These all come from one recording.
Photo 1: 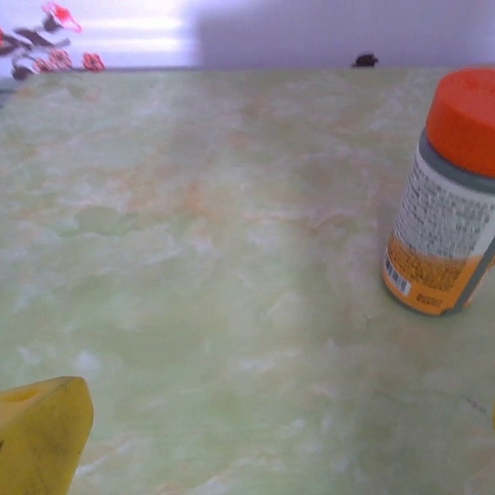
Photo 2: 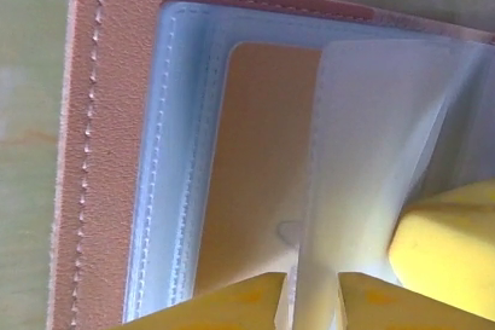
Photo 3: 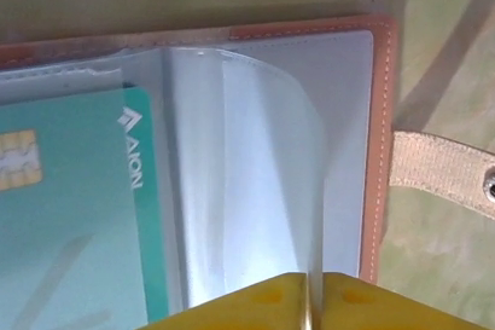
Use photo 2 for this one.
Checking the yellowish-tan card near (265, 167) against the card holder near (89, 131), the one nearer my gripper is the yellowish-tan card.
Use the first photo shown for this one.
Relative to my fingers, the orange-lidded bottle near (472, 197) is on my right.
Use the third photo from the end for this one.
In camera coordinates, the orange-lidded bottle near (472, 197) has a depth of 15.2cm.
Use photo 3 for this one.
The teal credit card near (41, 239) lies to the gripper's left.
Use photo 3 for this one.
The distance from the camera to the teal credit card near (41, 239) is 9.4cm.
